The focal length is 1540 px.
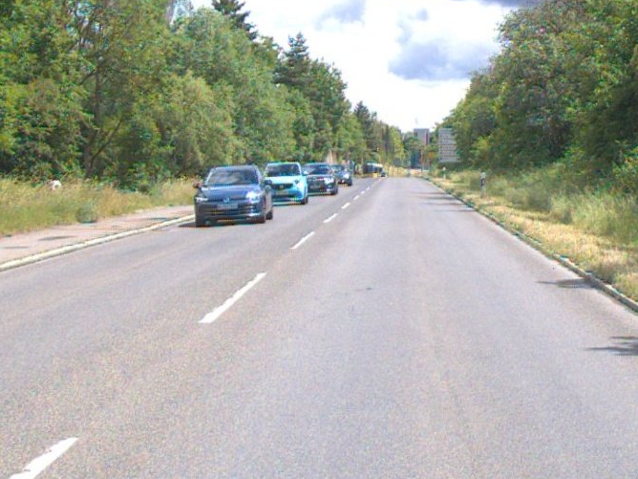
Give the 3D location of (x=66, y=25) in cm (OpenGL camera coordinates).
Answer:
(-866, 704, -5371)

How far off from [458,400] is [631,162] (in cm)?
3399

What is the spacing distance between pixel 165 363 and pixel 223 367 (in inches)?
21.6

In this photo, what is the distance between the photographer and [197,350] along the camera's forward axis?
12572mm

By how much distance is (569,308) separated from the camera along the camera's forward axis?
16.3 meters

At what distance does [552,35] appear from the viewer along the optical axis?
56841mm

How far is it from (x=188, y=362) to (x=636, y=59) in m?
35.9

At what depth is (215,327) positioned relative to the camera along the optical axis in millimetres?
14281

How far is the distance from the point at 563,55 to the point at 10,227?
28.0 m

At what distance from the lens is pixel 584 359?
39.8ft

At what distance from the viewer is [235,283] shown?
19.3 m

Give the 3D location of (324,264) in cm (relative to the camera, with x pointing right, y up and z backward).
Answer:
(8, -34, -2306)

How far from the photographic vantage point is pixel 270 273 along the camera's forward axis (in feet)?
68.5

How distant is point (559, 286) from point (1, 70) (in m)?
32.5

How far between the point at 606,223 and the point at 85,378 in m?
23.6

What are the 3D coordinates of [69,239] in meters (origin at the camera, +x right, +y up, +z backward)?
(-5.16, 0.02, -32.56)

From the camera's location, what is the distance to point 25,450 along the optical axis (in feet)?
27.3

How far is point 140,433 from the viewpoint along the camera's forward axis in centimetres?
885
